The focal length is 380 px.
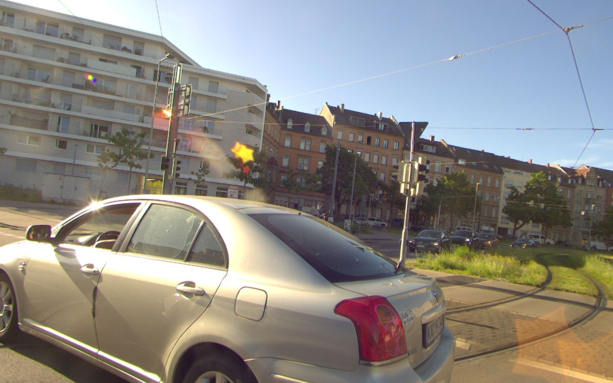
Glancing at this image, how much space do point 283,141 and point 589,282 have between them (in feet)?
198

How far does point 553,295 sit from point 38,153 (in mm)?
53789

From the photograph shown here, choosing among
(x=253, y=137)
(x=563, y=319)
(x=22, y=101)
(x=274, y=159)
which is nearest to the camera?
(x=563, y=319)

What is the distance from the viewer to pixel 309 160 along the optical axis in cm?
7285

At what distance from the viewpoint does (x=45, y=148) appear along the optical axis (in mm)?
46124

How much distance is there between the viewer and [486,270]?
1333 cm

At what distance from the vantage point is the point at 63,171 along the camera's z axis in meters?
47.3

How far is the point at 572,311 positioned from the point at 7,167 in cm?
5632

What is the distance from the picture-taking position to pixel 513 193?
238 feet

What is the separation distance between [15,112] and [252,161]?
113 feet

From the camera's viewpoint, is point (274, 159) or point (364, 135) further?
point (364, 135)

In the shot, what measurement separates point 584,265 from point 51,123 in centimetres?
5493

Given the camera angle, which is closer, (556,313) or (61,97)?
(556,313)

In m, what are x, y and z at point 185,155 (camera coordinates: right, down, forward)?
(-16.39, -4.58, 50.57)

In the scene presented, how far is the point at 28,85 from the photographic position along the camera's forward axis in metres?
45.2

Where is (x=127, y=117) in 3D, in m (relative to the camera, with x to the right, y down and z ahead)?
(-23.14, -9.13, 48.51)

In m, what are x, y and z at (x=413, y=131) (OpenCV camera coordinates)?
(3.09, -1.69, 11.10)

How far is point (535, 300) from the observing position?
8.78 metres

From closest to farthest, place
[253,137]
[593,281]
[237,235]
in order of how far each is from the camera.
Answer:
[237,235] < [593,281] < [253,137]

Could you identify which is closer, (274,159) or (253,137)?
(253,137)

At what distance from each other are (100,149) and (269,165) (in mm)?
25297

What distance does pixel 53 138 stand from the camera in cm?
4588

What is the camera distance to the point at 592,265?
68.0ft
